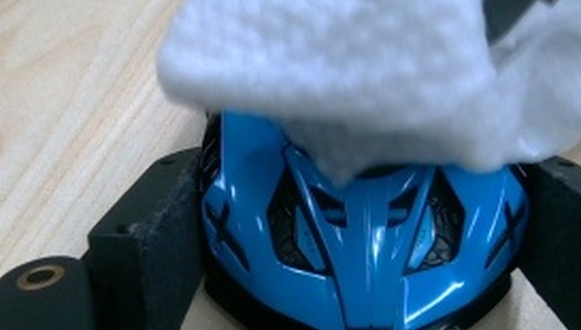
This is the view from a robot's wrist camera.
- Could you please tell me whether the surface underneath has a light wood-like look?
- Yes, it does.
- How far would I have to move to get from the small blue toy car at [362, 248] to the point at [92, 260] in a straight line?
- approximately 0.040m
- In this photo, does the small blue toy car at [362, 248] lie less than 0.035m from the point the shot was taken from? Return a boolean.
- false
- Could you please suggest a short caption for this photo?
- A shiny blue toy car partly covered by a white cloth.
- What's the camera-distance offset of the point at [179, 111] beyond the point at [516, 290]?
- approximately 0.023m
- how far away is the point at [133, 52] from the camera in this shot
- approximately 0.134m
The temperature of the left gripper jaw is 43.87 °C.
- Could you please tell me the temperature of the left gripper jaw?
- 43.87 °C
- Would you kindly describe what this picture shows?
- A glossy blue toy car with black details sits between two dark gripper jaws, with a white textured cloth covering part of it.
